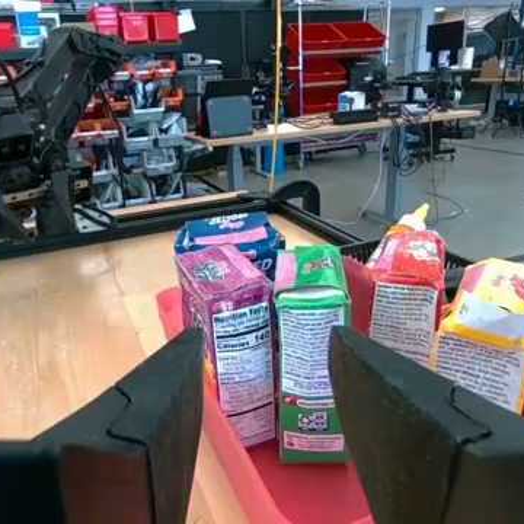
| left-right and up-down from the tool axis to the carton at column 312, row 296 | right 3.6 cm / down 4.4 cm |
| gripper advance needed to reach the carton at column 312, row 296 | 12.2 cm |
